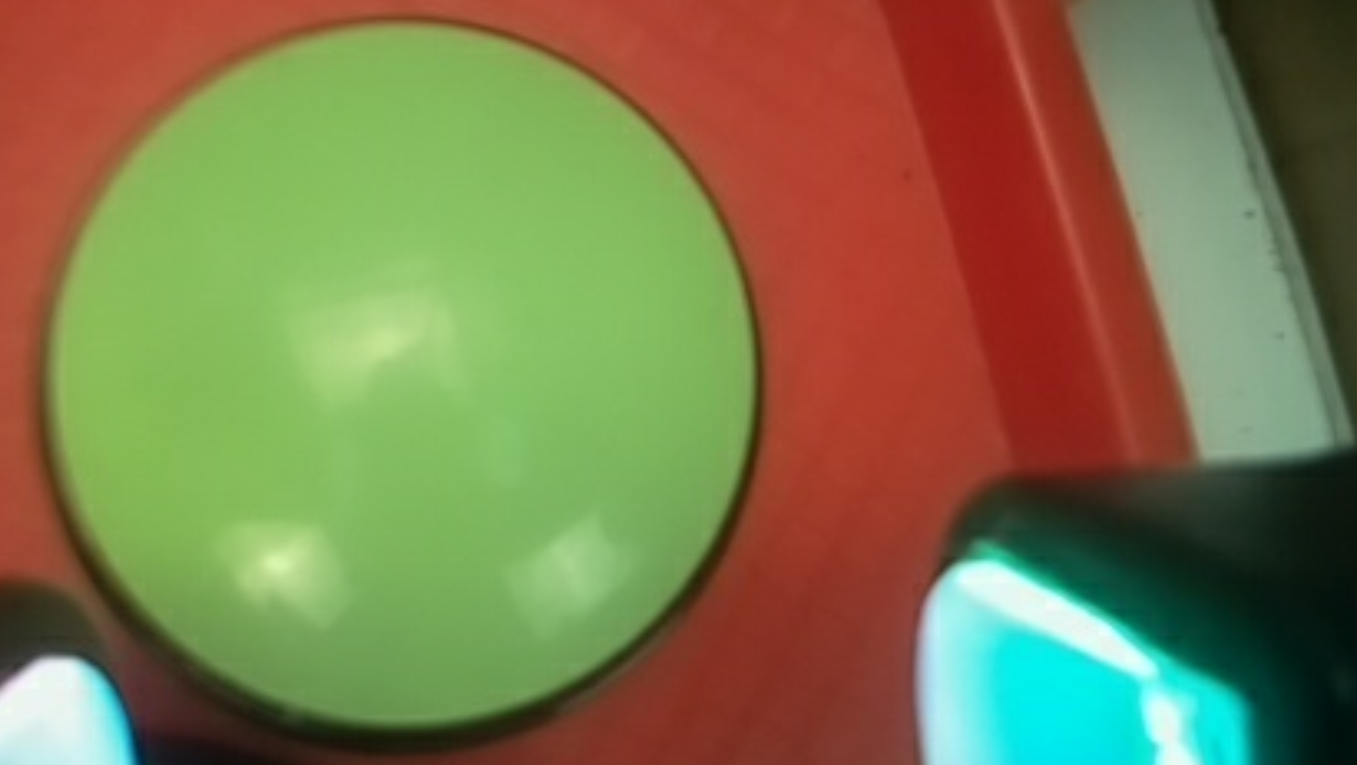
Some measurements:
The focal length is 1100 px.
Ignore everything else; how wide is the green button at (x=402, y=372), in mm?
71 millimetres
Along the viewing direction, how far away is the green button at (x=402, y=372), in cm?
10.8 centimetres
